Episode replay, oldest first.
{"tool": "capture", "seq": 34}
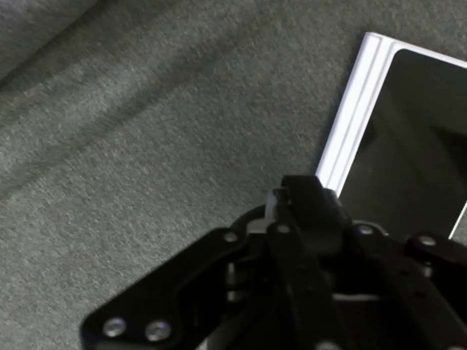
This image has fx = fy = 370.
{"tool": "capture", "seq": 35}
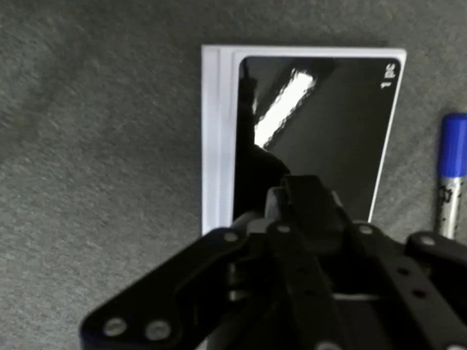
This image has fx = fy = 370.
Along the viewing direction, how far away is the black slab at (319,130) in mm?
Close to 233 mm.
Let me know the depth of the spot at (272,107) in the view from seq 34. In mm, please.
About 270 mm.
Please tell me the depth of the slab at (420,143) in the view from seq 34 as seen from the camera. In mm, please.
270 mm from the camera.
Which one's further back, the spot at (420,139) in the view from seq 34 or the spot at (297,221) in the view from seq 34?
The spot at (420,139) in the view from seq 34 lies farther out.
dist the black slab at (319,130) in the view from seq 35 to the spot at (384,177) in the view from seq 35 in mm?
~81 mm
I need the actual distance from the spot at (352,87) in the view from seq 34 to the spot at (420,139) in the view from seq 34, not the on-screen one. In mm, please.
They're about 65 mm apart.
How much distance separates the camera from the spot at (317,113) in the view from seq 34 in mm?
The spot at (317,113) in the view from seq 34 sits about 274 mm away.
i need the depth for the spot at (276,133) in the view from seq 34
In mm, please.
I'd say 277 mm.
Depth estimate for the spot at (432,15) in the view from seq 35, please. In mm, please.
Somewhere near 237 mm.
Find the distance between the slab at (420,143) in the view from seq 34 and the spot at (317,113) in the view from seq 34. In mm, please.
Straight line: 79 mm.
